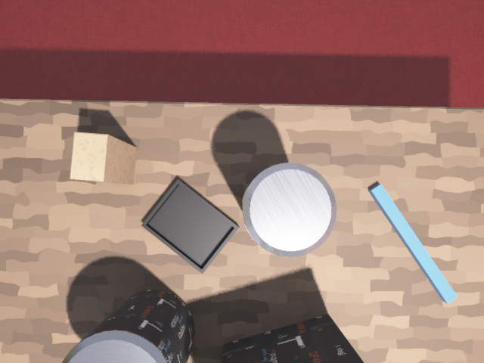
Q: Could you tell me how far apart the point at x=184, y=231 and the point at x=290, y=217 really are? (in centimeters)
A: 15.4 centimetres
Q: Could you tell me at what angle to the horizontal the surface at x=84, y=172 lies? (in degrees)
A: 0°
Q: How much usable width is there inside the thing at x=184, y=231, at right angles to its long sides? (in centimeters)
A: 4.6 centimetres
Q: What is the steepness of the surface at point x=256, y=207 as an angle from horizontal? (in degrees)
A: 0°
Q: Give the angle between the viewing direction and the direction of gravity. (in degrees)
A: 2°
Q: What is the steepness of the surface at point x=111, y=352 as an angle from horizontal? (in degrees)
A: 0°
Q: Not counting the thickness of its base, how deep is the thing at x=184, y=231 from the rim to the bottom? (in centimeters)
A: 0.8 centimetres
